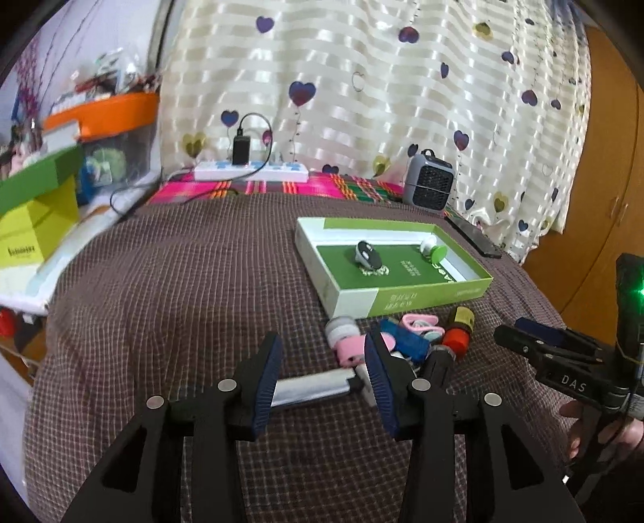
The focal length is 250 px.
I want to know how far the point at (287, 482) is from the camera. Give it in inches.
about 4.4in
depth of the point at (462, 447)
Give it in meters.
about 0.138m
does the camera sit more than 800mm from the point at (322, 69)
no
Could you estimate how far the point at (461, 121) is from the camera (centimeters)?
about 55.1cm
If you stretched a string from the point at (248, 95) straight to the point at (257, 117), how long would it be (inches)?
about 2.5in
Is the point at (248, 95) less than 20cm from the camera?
no
